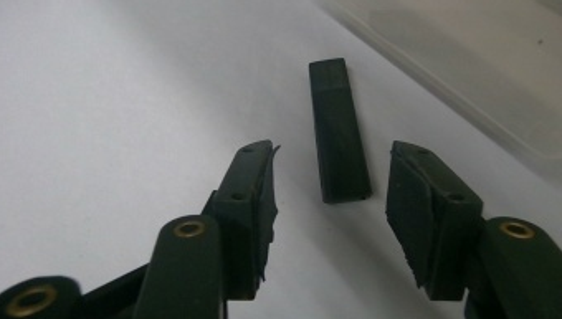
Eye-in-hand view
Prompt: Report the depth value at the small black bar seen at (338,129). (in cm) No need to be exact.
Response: The depth is 14 centimeters.

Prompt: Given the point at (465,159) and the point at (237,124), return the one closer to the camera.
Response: Going with the point at (465,159).

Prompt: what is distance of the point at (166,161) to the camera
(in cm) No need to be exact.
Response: Close to 16 centimeters.

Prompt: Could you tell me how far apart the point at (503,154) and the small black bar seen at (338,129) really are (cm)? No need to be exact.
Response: Around 6 centimeters.

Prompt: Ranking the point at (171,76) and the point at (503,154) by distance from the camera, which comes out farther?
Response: That would be the point at (171,76).

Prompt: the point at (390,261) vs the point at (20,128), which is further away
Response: The point at (20,128) is the more distant one.

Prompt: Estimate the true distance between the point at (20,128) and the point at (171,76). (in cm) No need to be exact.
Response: 7 centimeters or so.

